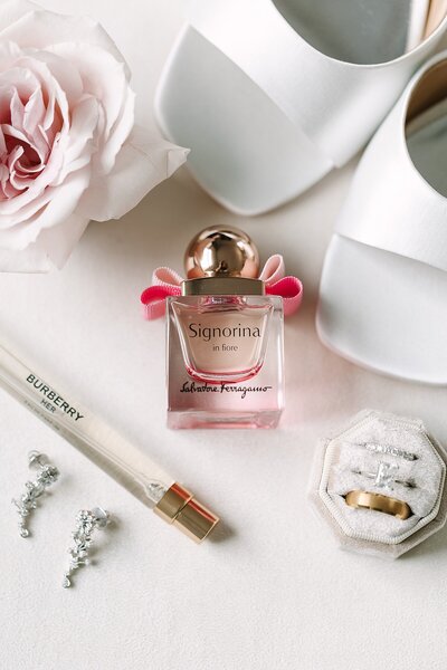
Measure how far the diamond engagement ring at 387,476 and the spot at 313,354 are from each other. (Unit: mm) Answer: 54 mm
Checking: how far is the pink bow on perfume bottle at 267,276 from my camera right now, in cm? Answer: 38.1 cm
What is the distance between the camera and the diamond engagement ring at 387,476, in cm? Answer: 36.5 cm
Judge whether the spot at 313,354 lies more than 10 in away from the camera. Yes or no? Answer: yes
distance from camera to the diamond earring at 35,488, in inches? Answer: 15.1 in
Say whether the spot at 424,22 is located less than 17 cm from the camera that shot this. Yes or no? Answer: no
